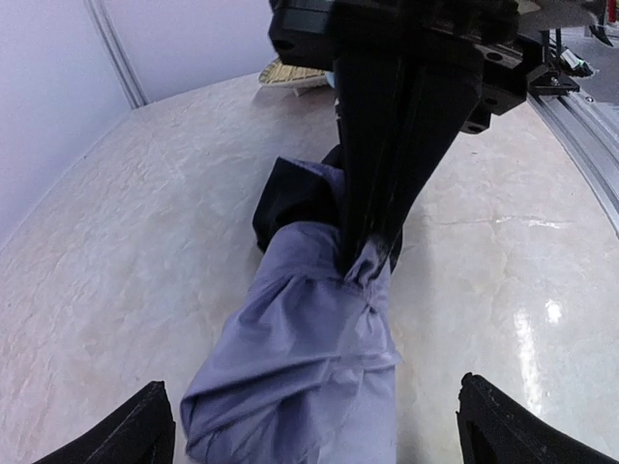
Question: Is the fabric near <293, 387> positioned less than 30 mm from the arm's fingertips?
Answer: yes

